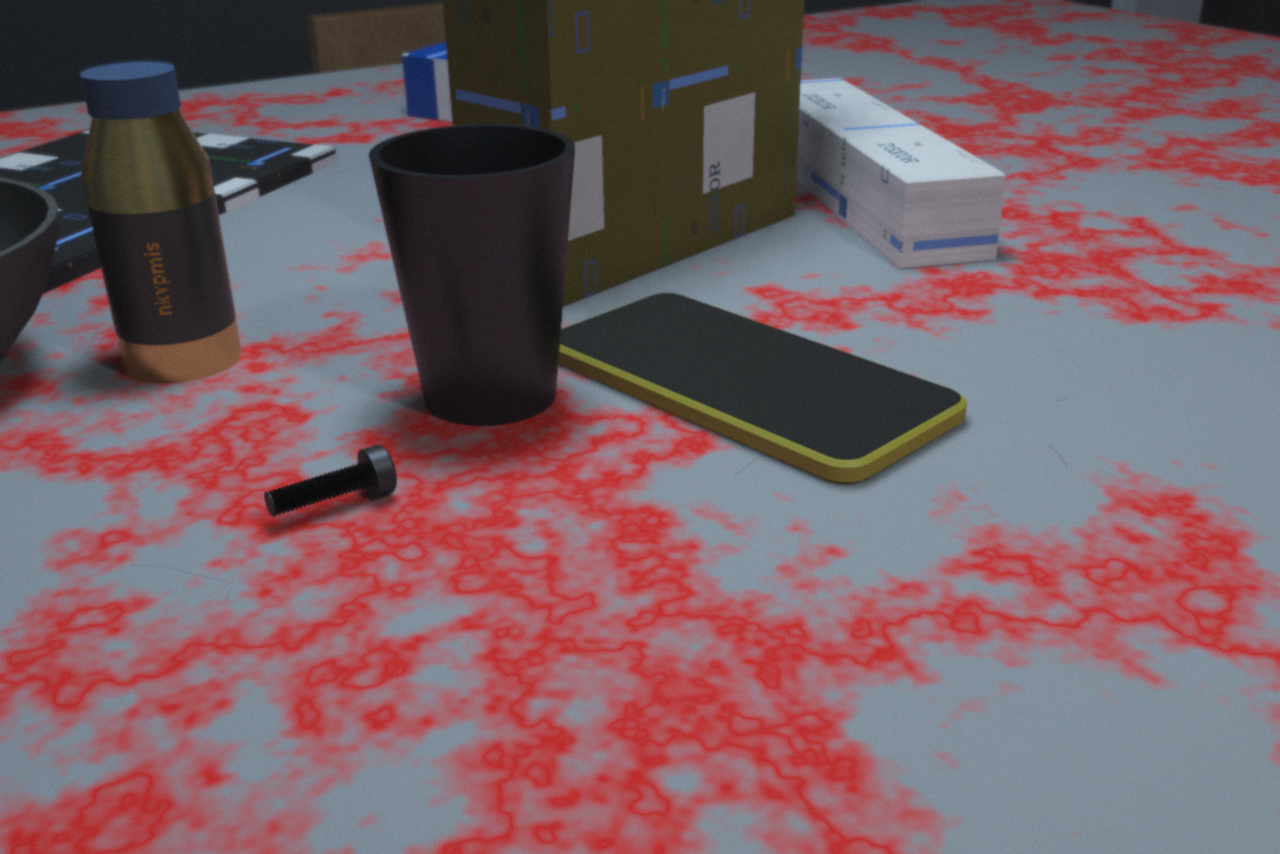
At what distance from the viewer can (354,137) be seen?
30.29 inches

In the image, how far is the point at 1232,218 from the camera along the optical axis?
611 mm

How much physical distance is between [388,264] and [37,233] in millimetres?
166

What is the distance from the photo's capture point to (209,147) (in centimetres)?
71.7

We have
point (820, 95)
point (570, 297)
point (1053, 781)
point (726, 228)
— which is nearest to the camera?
point (1053, 781)

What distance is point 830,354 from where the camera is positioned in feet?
1.489

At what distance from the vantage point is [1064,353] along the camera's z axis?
47.2 centimetres

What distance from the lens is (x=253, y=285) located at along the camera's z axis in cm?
54.6

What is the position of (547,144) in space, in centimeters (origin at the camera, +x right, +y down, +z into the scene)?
(-3.1, -9.4, 42.4)

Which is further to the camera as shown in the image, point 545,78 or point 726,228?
point 726,228

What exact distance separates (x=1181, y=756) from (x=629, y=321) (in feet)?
0.865

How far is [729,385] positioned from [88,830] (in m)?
0.243

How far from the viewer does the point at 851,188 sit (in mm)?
597

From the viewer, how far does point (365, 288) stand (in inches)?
21.31

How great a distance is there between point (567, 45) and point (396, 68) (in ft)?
1.687

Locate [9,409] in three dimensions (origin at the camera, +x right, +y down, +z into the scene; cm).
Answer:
(-21.9, -0.6, 44.1)

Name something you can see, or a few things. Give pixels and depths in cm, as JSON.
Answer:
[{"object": "bolt", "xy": [338, 483], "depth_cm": 37.4}, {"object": "phone", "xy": [762, 385], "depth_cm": 43.1}]

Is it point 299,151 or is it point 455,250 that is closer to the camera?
point 455,250
